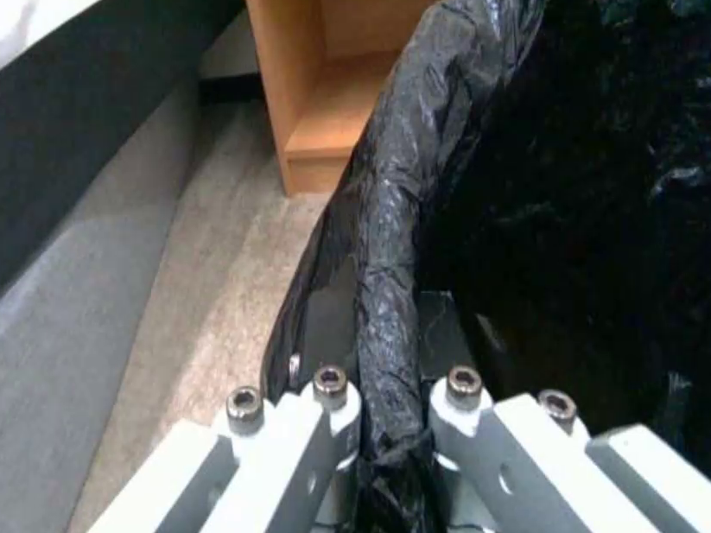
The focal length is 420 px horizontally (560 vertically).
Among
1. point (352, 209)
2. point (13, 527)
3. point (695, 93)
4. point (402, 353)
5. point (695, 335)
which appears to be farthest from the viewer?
point (13, 527)

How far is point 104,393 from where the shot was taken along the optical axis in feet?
1.495

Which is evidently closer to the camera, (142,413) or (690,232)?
(690,232)

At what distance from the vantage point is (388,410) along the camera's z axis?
95mm

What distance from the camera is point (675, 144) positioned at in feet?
0.559

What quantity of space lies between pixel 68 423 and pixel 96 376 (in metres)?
0.056

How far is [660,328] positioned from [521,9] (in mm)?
137

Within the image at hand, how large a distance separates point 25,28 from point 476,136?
13.36 inches

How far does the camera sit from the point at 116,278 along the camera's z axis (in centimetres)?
49.5

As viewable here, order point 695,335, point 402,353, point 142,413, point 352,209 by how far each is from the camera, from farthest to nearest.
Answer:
point 142,413 → point 695,335 → point 352,209 → point 402,353

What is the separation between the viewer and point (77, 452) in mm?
404

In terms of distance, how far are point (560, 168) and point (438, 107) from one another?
0.288 ft

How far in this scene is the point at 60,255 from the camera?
1.306ft

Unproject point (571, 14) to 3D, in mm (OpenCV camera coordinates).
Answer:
(73, -64, 146)

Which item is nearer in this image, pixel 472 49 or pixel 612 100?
pixel 472 49

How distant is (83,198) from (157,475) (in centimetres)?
45.4

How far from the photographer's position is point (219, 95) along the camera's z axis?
0.959m

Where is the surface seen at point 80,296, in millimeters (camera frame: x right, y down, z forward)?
(-288, 24, 426)

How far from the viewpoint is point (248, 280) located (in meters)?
0.581

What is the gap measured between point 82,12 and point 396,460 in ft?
1.427

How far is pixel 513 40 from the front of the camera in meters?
0.137

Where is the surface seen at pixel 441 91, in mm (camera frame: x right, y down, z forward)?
(25, -39, 126)
